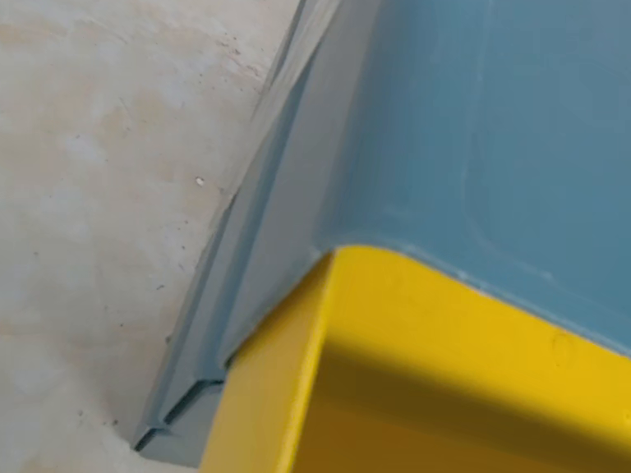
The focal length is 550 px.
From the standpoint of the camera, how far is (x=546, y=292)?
0.07 m

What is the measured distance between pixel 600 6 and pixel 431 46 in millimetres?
55

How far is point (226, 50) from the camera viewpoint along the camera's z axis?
341 millimetres

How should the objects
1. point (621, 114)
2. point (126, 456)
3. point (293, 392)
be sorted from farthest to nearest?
point (126, 456) → point (621, 114) → point (293, 392)

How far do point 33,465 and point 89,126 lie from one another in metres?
0.14

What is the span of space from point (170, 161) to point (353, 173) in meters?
0.24

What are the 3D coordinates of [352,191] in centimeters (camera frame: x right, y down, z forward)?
(0.5, -0.5, 7.3)

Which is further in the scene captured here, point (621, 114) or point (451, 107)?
point (621, 114)

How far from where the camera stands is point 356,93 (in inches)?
3.29

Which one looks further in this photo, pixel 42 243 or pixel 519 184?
pixel 42 243

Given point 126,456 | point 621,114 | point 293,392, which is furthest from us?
point 126,456

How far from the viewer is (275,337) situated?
9.4cm

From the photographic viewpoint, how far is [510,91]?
8.8 cm

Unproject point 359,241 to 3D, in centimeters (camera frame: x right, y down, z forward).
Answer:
(0.6, 0.1, 7.0)

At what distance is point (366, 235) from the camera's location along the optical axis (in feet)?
0.23

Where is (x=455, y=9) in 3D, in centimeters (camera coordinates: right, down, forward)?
(2.3, -3.4, 8.7)

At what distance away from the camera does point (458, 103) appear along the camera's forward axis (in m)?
0.08

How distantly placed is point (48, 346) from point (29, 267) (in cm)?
3.2

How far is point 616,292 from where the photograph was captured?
3.27 inches

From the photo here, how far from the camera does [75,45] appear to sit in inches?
12.21

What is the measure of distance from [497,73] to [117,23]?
27.4cm

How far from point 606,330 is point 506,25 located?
0.05 metres

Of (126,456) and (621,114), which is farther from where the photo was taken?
(126,456)
